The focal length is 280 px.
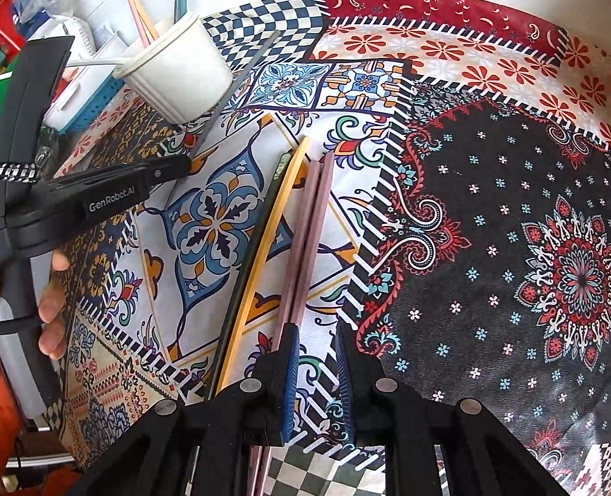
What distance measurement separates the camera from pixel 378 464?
10.9 centimetres

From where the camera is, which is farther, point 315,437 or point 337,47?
point 337,47

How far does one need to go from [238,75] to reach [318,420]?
0.991 ft

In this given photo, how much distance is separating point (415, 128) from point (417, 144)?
1.6 centimetres

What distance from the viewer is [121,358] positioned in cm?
17.5

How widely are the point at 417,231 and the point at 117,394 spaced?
256 mm

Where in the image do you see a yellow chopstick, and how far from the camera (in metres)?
(268,238), 0.163 metres

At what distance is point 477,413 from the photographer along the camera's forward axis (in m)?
0.056

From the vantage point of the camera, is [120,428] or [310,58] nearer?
[120,428]

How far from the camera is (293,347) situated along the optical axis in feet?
0.328

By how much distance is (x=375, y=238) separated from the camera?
0.488 ft

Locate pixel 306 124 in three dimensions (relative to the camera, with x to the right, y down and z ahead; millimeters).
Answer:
(0, -90, 186)

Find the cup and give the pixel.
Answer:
[179, 73]

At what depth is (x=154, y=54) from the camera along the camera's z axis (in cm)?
14.9

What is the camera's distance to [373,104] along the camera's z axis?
0.177 m

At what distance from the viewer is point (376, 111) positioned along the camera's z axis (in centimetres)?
17.5

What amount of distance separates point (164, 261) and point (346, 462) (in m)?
0.181

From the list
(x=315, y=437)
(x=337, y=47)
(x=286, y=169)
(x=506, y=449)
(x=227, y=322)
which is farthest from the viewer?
(x=337, y=47)

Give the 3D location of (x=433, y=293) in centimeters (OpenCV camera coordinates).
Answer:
(6.6, 2.3, 13.1)
